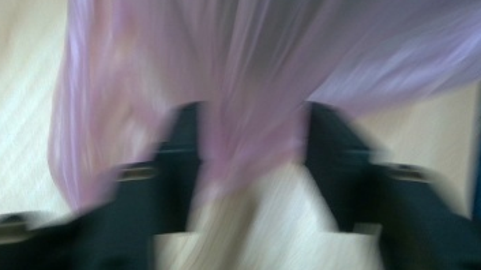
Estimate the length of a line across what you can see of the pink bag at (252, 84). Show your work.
Actual span: about 22.4 cm
Edge pixels: (57, 84), (457, 84)
Span in the image = 457 - 57 = 400 px
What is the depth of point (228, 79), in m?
0.138
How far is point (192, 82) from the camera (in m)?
0.141
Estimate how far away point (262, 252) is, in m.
0.125
